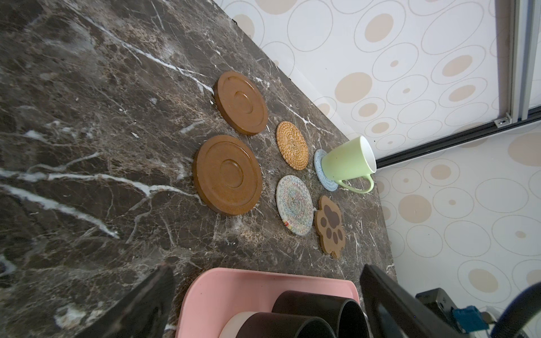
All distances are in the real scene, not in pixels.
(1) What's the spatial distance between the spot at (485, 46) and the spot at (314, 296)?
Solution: 65.8 cm
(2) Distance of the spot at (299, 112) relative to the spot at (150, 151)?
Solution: 36.8 cm
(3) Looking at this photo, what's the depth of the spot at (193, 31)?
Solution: 30.9 cm
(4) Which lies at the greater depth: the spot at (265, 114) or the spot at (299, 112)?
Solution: the spot at (299, 112)
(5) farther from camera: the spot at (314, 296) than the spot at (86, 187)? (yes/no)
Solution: yes
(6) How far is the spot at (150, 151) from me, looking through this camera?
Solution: 20.8 cm
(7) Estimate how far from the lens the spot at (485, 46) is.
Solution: 44.8 cm
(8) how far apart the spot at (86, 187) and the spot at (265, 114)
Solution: 27.4 cm
